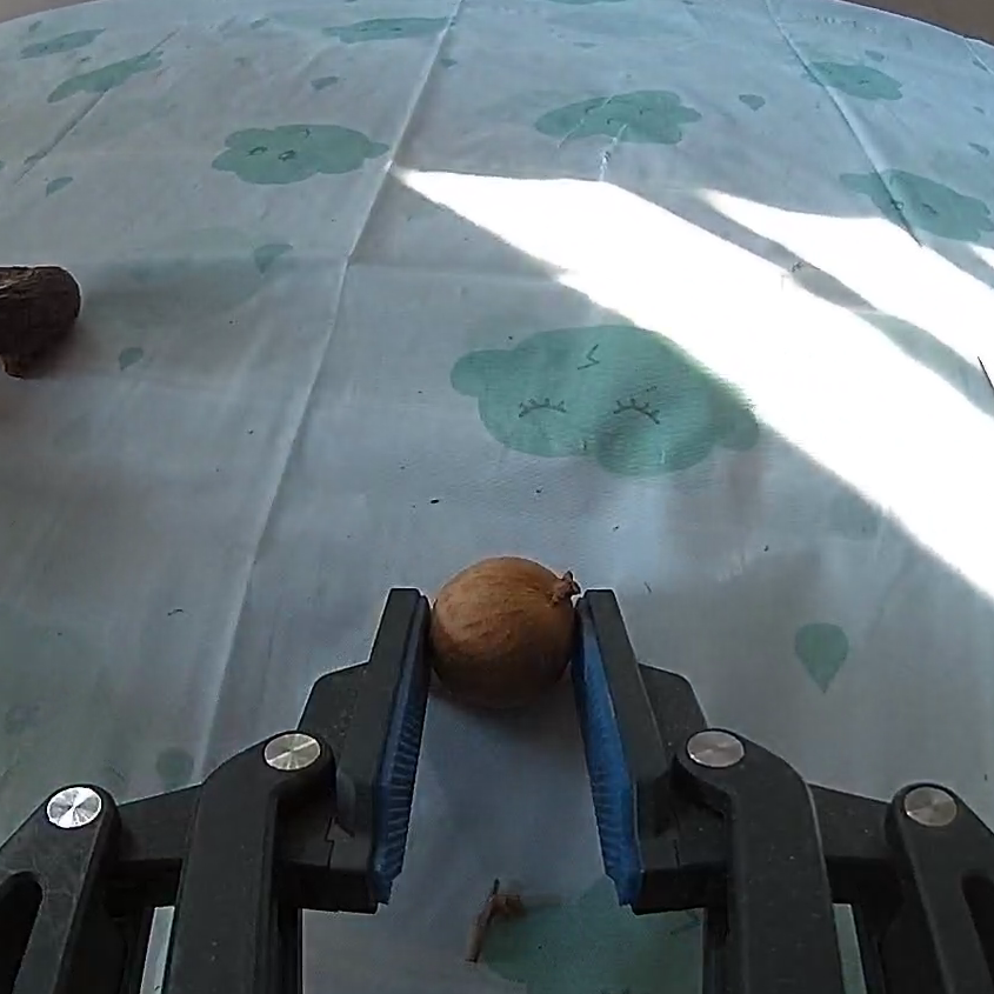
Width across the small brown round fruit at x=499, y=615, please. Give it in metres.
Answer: 0.022 m
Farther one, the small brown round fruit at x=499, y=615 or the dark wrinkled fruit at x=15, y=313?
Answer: The dark wrinkled fruit
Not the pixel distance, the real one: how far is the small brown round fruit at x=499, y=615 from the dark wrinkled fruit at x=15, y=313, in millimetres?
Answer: 148 mm
